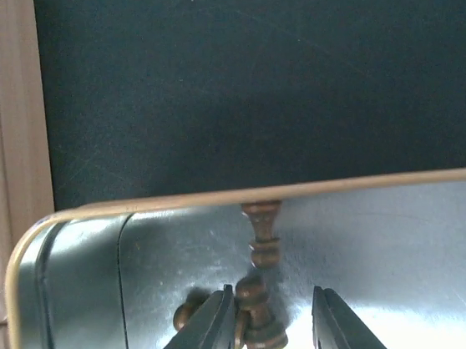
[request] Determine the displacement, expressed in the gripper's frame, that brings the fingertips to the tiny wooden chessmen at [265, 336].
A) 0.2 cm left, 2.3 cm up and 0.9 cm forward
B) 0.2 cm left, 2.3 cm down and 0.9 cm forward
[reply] B
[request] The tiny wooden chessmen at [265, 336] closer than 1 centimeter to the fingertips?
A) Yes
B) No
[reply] B
